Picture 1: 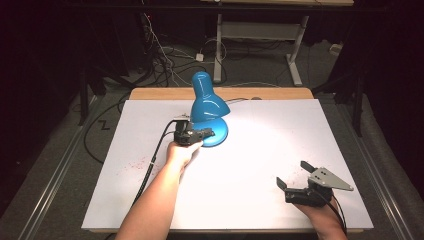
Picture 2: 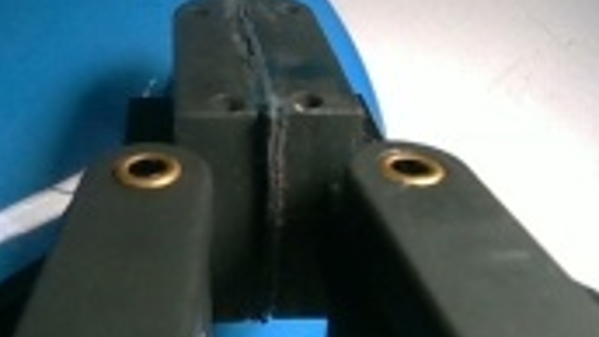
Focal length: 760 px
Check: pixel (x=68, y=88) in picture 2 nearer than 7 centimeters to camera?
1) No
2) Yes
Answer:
1)
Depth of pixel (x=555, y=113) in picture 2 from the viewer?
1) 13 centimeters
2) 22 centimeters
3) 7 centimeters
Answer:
2)
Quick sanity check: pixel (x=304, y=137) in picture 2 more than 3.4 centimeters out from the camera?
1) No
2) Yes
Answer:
2)
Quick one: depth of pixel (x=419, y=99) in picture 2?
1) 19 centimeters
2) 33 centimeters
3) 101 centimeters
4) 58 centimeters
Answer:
1)
